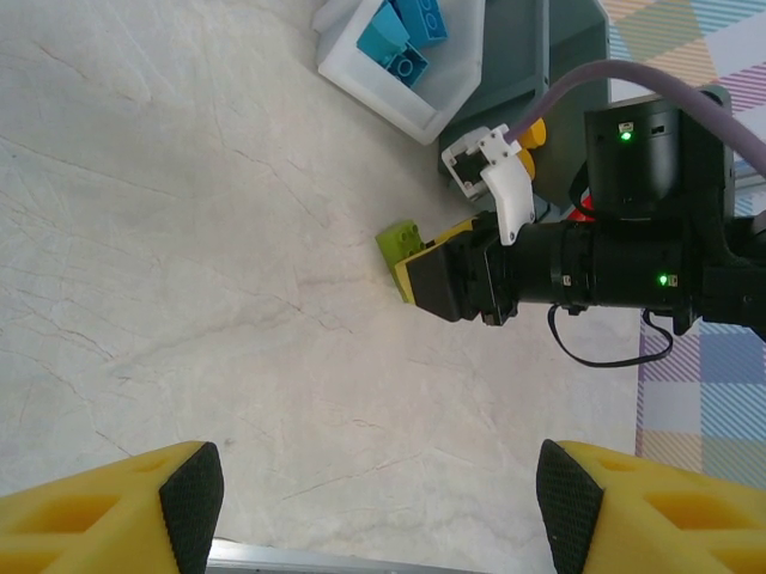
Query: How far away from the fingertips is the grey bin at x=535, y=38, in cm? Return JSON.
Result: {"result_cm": 41.7}
